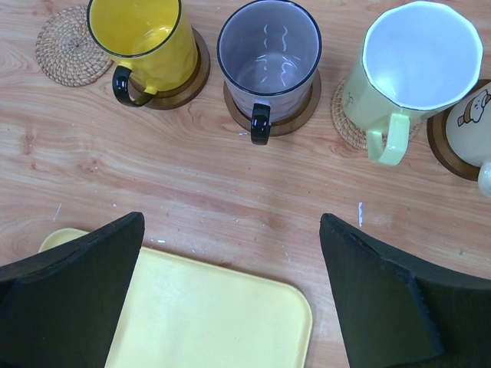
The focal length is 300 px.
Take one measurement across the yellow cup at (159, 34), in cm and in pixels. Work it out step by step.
Physical span: about 8.0 cm
Edges: (109, 55), (189, 23)
Span in pixels = sqrt((189 - 109)^2 + (55 - 23)^2) = 86 px
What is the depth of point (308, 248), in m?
0.319
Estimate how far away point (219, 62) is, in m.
0.254
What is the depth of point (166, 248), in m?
0.333
